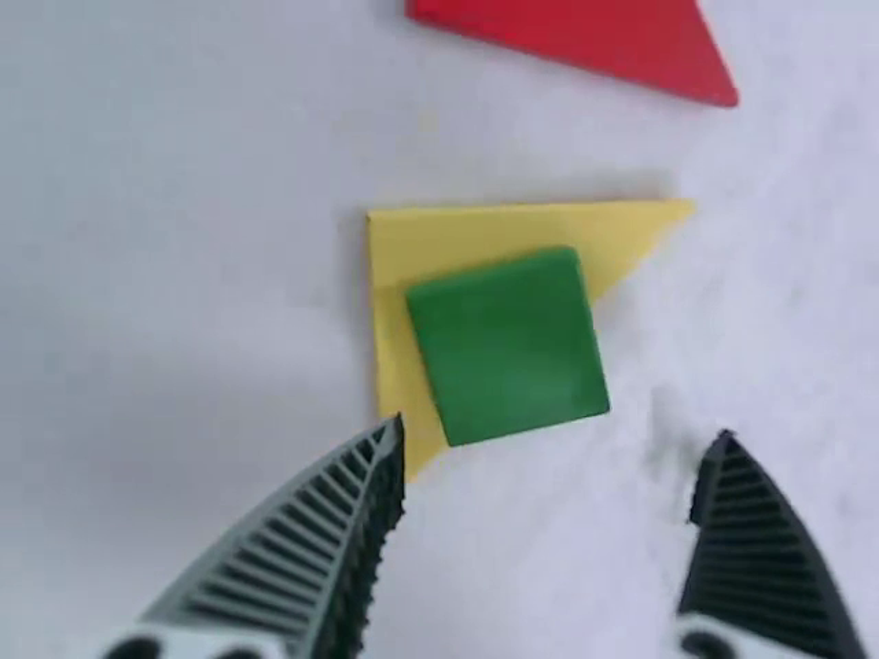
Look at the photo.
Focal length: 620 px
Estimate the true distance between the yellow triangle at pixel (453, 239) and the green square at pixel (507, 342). Roughly 2.6 centimetres in a straight line.
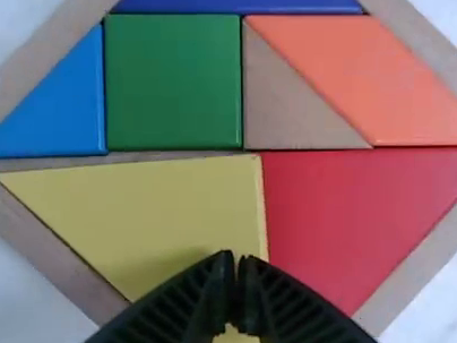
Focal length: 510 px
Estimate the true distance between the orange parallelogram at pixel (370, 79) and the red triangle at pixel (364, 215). Roughly 3.7 centimetres in a straight line.
